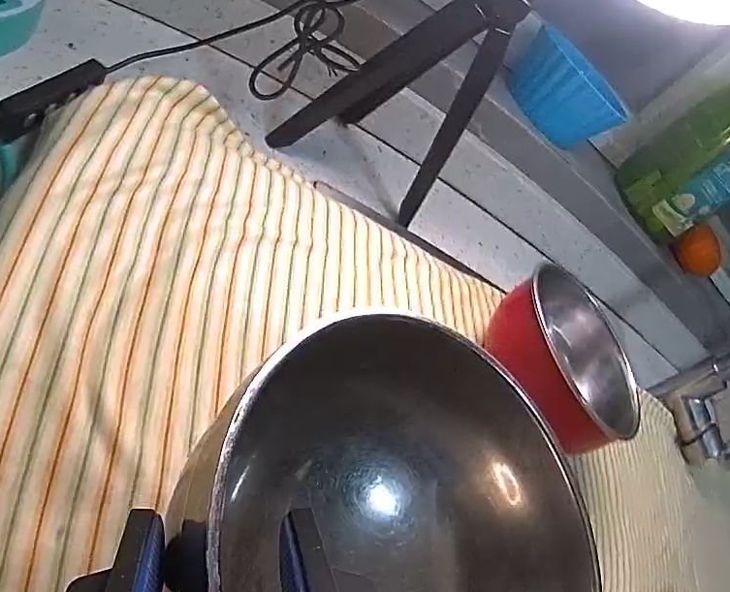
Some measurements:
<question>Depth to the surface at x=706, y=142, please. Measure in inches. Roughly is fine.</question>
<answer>19</answer>
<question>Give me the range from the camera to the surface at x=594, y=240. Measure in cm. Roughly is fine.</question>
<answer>52</answer>
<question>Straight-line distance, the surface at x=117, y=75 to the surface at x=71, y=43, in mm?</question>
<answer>36</answer>
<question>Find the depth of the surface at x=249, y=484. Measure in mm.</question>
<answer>141</answer>
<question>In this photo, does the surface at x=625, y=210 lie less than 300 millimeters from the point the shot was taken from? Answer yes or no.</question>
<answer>No.</answer>
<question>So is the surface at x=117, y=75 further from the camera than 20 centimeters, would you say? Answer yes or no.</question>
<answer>Yes.</answer>
